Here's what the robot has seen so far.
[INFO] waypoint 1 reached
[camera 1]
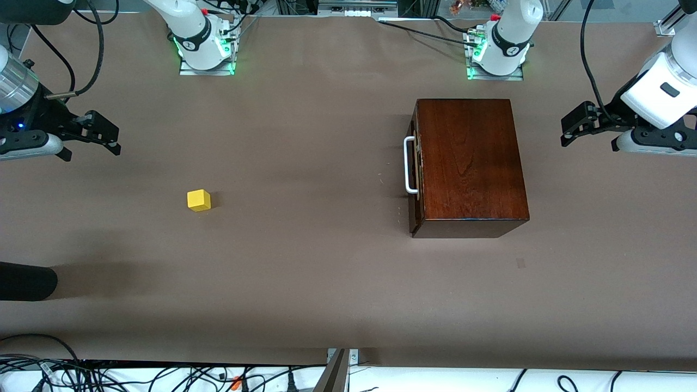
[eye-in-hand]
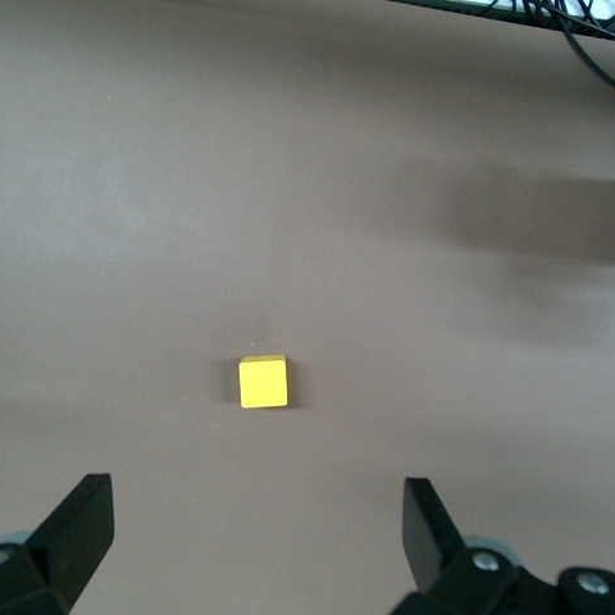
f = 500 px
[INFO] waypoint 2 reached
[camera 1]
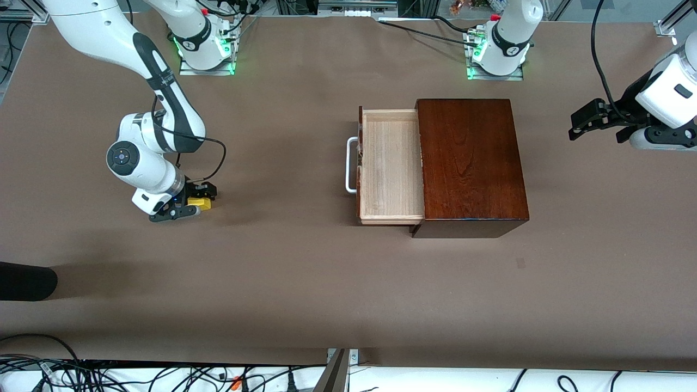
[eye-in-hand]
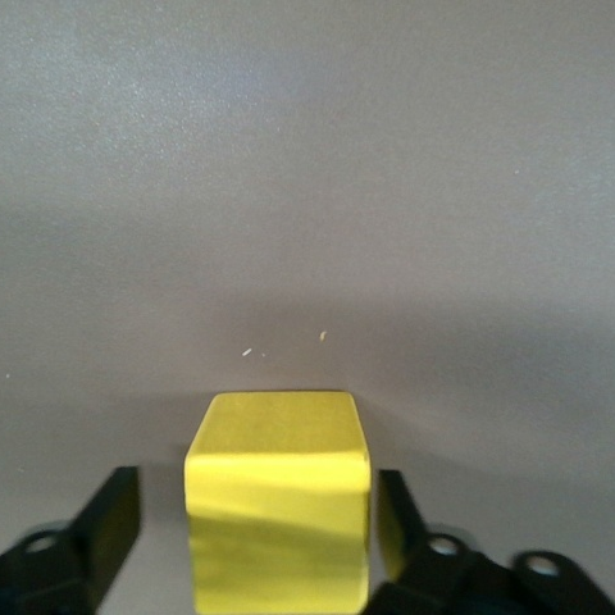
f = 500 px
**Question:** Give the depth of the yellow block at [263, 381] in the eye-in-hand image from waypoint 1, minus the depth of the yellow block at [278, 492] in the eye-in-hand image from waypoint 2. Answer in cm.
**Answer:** 40.1 cm

